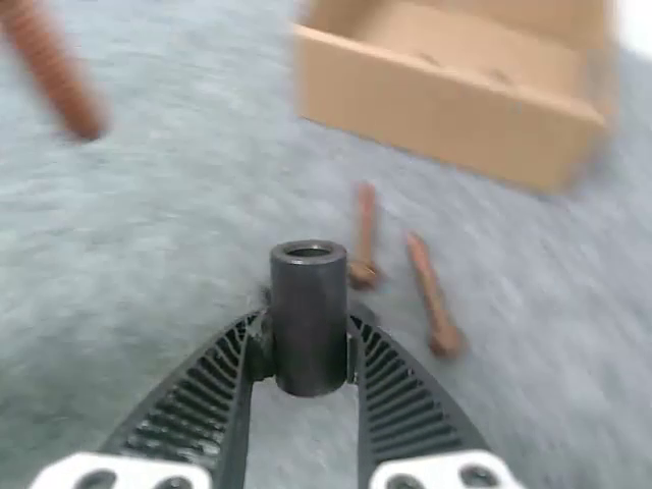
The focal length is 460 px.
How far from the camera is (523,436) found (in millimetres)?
229

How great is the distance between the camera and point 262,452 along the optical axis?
218mm

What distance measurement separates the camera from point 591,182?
0.324 metres

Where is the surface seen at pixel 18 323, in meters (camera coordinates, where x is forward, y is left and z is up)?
(0.242, 0.167, -0.041)

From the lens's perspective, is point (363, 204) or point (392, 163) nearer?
point (363, 204)

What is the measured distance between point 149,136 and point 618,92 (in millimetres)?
373

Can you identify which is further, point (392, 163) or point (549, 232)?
point (392, 163)

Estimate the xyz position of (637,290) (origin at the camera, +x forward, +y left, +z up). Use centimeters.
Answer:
(27.8, -18.2, -2.8)

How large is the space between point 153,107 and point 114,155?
0.164 feet

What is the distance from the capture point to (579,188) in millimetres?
320

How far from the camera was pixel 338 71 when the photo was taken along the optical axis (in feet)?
0.964

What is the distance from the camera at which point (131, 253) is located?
27.1 centimetres

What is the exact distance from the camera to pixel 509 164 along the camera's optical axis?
0.299 meters

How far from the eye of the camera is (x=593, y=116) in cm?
25.4

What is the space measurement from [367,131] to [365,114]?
0.58 inches

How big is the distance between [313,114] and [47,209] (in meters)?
0.183

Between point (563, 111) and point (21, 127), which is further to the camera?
point (21, 127)

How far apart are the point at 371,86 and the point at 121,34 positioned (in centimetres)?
23.1

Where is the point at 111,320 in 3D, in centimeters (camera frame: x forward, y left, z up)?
(24.8, 12.1, -4.1)

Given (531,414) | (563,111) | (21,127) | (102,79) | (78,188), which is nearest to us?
(531,414)

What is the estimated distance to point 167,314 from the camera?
9.92 inches

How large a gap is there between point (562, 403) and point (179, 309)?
210 mm

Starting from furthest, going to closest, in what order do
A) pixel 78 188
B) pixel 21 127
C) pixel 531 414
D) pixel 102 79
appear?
pixel 102 79, pixel 21 127, pixel 78 188, pixel 531 414
